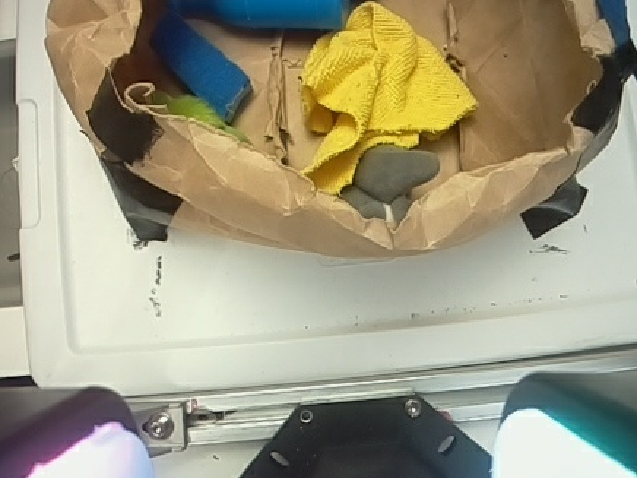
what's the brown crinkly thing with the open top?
a paper bag
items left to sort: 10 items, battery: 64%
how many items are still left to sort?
10 items
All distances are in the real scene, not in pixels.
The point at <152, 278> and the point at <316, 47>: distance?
A string stretched from the point at <152, 278> to the point at <316, 47> would measure 16.8 cm.
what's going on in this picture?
a robot's gripper camera looks down at an open brown paper bag taped to a white surface, with a yellow cloth and some blue, green and grey items inside.
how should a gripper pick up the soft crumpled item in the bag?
pinch a raised fold and lift
